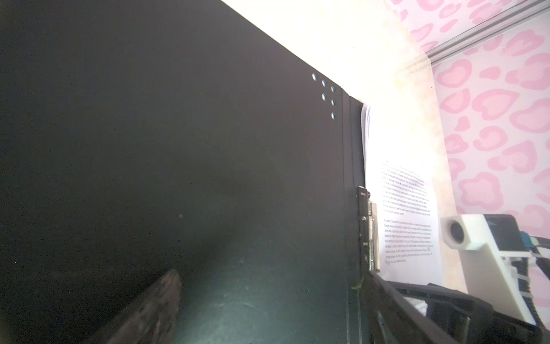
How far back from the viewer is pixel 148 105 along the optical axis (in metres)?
0.10

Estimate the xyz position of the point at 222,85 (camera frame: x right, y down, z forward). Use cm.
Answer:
(-3.2, -5.4, 13.0)

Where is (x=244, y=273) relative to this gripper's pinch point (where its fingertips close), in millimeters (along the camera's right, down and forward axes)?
(-14, 8, 26)

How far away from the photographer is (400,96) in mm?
336

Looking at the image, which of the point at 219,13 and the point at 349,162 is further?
the point at 349,162

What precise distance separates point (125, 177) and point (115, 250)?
3.1cm

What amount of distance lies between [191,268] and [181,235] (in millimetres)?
17

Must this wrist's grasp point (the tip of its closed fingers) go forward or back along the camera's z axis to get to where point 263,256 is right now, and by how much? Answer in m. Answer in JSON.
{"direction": "forward", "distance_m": 0.035}

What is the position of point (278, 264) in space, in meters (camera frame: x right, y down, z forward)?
(0.006, 0.061, 0.135)

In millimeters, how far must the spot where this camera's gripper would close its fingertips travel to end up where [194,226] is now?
48

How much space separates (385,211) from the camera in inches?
9.69

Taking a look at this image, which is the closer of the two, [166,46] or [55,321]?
[55,321]

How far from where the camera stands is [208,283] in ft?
0.35

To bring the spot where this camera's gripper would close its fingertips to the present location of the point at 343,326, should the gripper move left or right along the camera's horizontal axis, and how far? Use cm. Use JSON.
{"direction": "right", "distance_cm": 6.5}

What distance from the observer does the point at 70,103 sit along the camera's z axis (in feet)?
0.28

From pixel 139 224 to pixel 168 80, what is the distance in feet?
0.24

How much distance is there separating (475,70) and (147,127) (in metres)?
0.78

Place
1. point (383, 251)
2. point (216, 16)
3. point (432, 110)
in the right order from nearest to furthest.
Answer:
point (216, 16) → point (383, 251) → point (432, 110)

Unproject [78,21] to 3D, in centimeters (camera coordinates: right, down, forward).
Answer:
(-8.9, -6.5, 8.9)

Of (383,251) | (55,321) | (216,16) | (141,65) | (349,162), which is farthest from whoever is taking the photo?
(383,251)

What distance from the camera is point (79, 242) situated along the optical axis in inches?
3.12

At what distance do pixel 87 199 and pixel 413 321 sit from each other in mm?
131

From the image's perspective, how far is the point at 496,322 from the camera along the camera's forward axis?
16.3 centimetres

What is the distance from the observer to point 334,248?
0.570 feet

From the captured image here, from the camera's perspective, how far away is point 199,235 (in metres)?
0.11

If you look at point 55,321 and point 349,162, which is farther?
point 349,162

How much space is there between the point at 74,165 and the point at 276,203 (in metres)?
0.11
